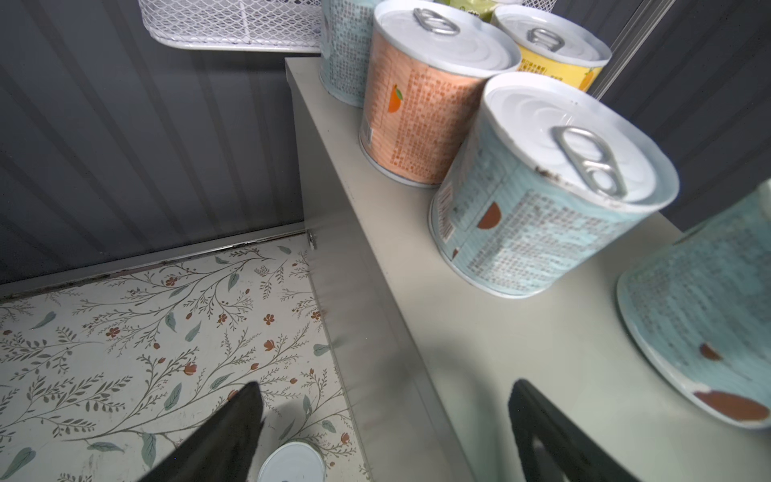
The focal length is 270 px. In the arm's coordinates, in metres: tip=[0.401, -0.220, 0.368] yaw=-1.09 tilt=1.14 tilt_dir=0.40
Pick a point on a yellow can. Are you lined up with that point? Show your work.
Yellow can: pixel (563, 52)
Where the gripper would land, going straight down: (342, 453)
Gap right in the image ≈ 0.096 m
Gap up in the image ≈ 0.158 m
Image right, in the arm's axes = (cos(yaw), sin(yaw)) = (cos(-1.09), sin(-1.09)) = (0.462, -0.887)
Image up, in the arm's axes = (-sin(yaw), cos(yaw)) = (0.887, 0.462)
Move = gap right × image right + gap up × image up = 0.096 × (0.462, -0.887) + 0.158 × (0.887, 0.462) = (0.184, -0.012) m
New position = tip + move = (0.401, -0.220) + (0.184, -0.012) = (0.585, -0.232) m
Length of the move = √(0.184² + (-0.012)²) = 0.184 m
Lined up (within 0.02 m)? 0.184 ≥ 0.02, so no
